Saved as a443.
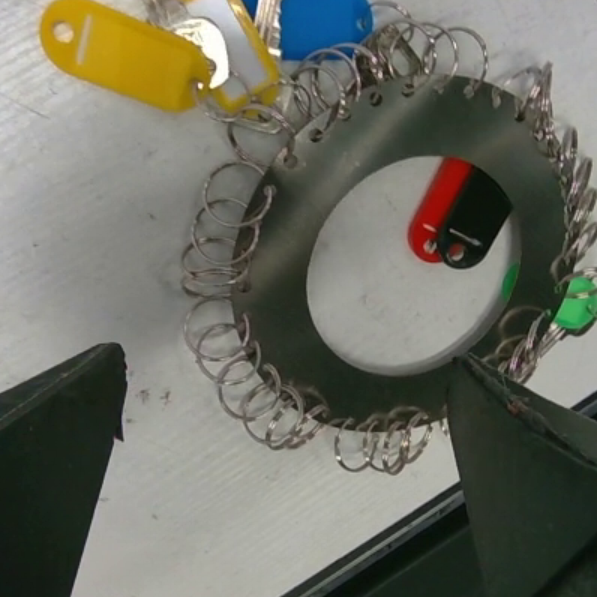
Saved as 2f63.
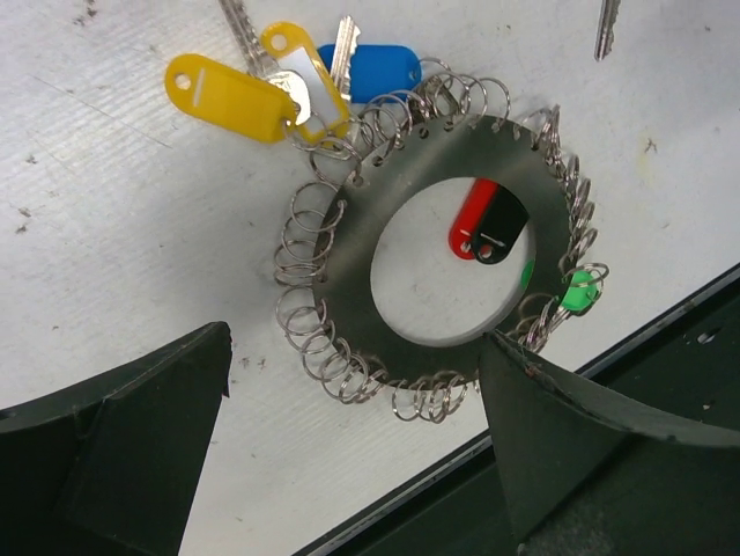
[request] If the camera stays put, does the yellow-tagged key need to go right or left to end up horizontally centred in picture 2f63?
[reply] Right
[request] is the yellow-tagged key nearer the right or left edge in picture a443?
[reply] Left
